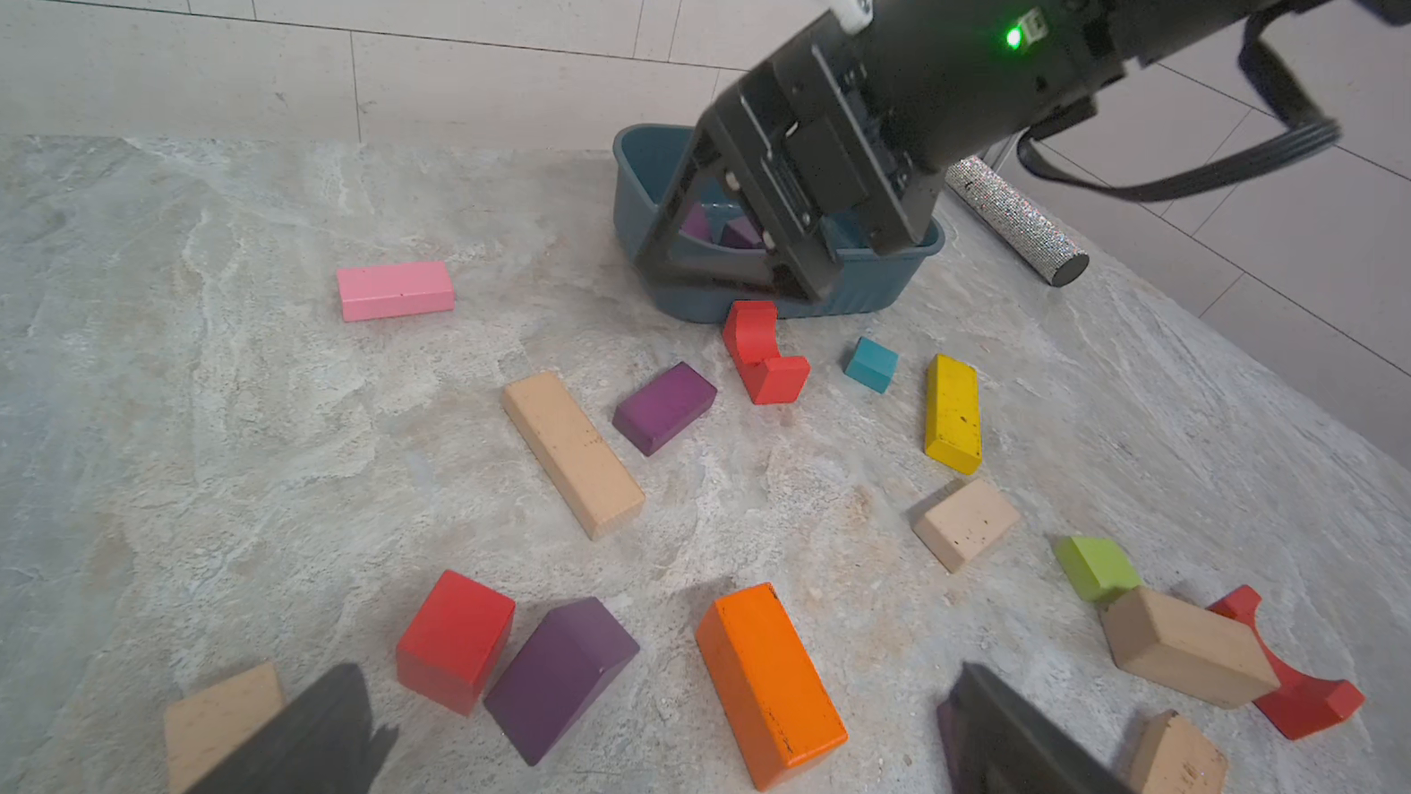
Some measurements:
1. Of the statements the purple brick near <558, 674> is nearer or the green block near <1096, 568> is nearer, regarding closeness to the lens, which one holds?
the purple brick is nearer
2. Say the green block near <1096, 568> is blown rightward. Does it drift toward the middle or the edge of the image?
the edge
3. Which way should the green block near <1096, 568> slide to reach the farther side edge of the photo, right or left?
left
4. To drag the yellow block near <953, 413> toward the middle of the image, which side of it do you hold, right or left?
left
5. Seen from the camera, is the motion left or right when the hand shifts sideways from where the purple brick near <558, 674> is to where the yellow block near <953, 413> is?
right
